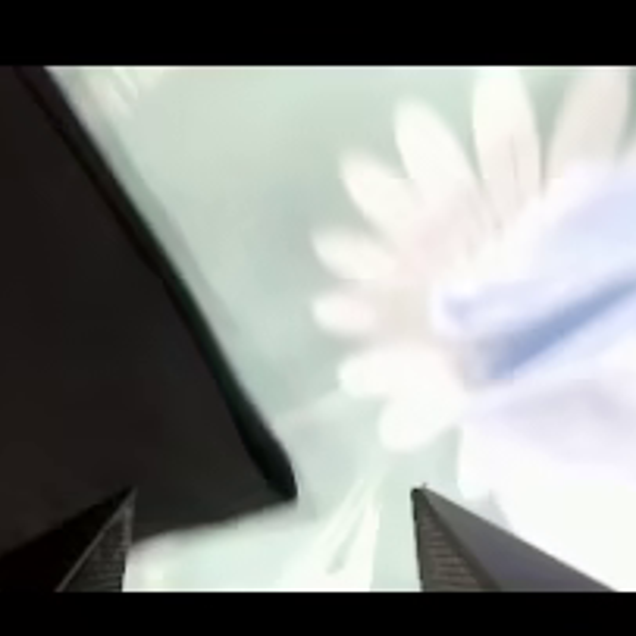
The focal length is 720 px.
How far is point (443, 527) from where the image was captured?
0.554 feet

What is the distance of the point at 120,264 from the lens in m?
0.238

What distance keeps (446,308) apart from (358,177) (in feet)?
0.141

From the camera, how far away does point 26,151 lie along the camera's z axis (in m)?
0.234

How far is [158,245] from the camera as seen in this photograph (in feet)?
0.752

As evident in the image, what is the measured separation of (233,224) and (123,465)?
0.118 meters

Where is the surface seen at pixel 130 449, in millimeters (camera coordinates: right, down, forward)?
(-73, 51, 274)

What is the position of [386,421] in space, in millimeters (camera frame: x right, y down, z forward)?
(21, 32, 223)

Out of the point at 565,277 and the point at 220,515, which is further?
the point at 220,515

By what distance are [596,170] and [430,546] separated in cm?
9.8

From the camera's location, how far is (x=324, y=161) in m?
0.201

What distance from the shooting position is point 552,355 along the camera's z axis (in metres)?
0.194

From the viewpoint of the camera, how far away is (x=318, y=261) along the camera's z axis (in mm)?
210

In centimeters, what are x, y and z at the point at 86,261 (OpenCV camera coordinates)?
(-7.9, -1.9, 24.3)

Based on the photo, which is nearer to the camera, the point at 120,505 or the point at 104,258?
the point at 120,505

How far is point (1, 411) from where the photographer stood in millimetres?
287

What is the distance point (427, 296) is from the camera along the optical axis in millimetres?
203

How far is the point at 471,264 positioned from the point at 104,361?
0.455 ft

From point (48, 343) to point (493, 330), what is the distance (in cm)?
16.3

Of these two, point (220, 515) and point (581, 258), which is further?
point (220, 515)
